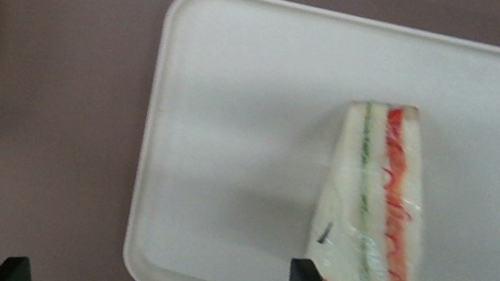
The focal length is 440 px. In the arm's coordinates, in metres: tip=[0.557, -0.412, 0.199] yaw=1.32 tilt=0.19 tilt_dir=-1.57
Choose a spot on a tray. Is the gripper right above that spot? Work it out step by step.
Tray: pixel (239, 129)
Where the gripper would land: (225, 136)
Error right in the image ~ 0.011 m
Error up in the image ~ 0.006 m
Image right, in the arm's axes = (cos(yaw), sin(yaw)) = (cos(1.32), sin(1.32)) = (0.248, 0.969)
Image up, in the arm's axes = (-sin(yaw), cos(yaw)) = (-0.969, 0.248)
Move = error right * image right + error up * image up = 0.011 * (0.248, 0.969) + 0.006 * (-0.969, 0.248) = (-0.003, 0.012) m
Goal = tip + move = (0.557, -0.412) + (-0.003, 0.012) = (0.554, -0.400) m
Distance to move = sqrt((-0.003)**2 + 0.012**2) = 0.012 m
Lined up (within 0.02 m)? 0.012 < 0.02, so yes
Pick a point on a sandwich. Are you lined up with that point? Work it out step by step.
Sandwich: pixel (373, 205)
Where the gripper would land: (225, 136)
Error right in the image ~ 0.103 m
Error up in the image ~ -0.027 m
Image right, in the arm's axes = (cos(yaw), sin(yaw)) = (cos(1.32), sin(1.32)) = (0.248, 0.969)
Image up, in the arm's axes = (-sin(yaw), cos(yaw)) = (-0.969, 0.248)
Move = error right * image right + error up * image up = 0.103 * (0.248, 0.969) + (-0.027) * (-0.969, 0.248) = (0.052, 0.093) m
Goal = tip + move = (0.557, -0.412) + (0.052, 0.093) = (0.609, -0.319) m
Distance to move = sqrt(0.052**2 + 0.093**2) = 0.107 m
Lined up (within 0.02 m)? 0.107 >= 0.02, so no
